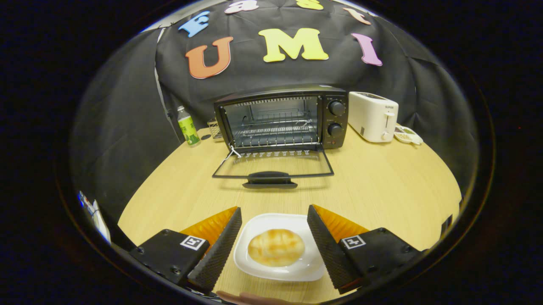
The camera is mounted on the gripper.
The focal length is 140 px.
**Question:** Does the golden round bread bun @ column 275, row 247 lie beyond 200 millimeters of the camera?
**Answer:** Nope

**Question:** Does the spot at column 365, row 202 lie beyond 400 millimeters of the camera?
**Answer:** Nope

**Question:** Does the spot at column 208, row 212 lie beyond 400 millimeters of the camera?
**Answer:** Nope

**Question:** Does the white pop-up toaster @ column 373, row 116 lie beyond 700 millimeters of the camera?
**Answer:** Nope

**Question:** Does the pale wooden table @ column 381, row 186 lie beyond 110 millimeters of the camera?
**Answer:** Yep

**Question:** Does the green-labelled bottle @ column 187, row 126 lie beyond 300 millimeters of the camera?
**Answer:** Yep

